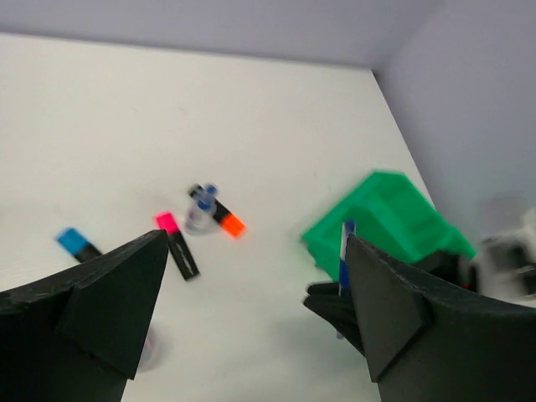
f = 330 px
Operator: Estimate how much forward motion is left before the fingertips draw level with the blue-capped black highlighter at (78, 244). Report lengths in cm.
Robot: Approx. 14.5 centimetres
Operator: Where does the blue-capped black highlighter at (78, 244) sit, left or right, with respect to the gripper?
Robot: Left
